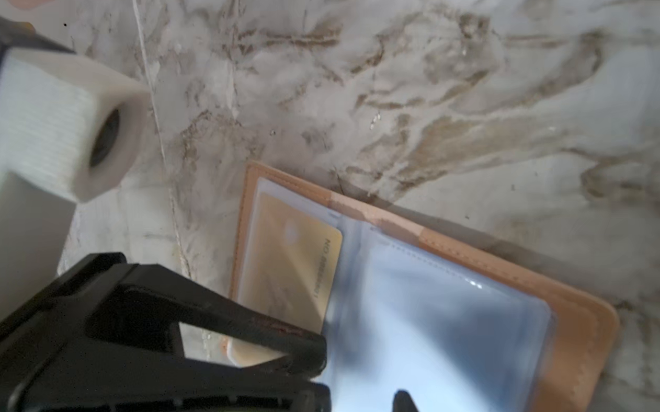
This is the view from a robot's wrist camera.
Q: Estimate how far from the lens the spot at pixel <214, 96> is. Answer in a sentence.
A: I'd estimate 0.222 meters.
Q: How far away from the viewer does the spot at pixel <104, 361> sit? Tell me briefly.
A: Roughly 0.101 meters.
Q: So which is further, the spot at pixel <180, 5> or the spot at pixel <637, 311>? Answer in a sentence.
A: It would be the spot at pixel <180, 5>.
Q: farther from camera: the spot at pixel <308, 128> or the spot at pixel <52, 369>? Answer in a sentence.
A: I'd go with the spot at pixel <308, 128>.
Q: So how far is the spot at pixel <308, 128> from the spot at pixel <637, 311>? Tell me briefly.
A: 0.134 meters or so.
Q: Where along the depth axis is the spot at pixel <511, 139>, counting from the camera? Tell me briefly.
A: Looks like 0.106 meters.
